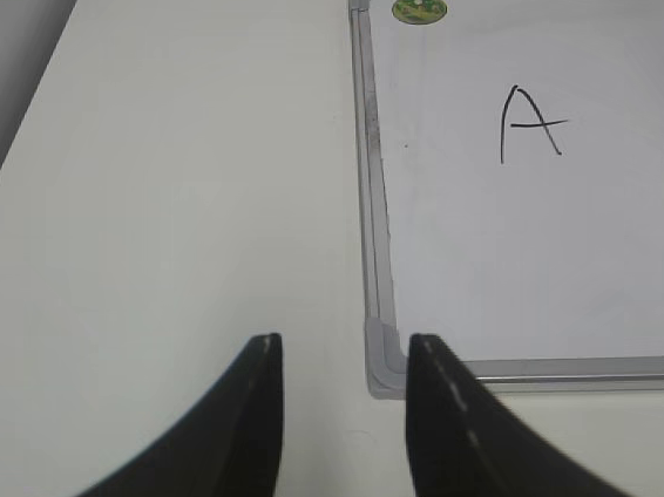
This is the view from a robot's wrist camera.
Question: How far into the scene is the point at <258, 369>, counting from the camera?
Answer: 10.0 cm

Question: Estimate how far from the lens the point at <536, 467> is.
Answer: 7.4 cm

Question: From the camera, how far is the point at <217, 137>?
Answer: 48.4 cm

